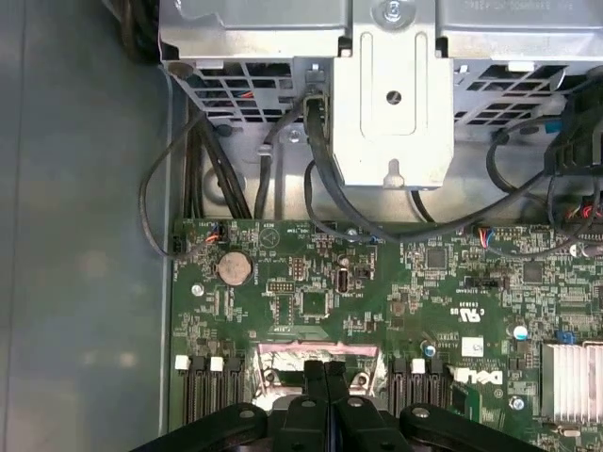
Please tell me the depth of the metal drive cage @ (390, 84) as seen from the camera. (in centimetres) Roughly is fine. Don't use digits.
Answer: Fifteen centimetres.
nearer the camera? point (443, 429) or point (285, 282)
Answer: Point (443, 429).
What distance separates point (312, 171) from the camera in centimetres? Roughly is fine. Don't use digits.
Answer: Twenty-five centimetres.
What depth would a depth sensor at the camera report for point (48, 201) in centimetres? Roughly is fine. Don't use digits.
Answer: Twelve centimetres.
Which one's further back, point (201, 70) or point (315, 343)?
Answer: Point (315, 343).
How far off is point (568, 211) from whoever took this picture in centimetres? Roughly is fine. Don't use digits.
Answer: Twenty-two centimetres.
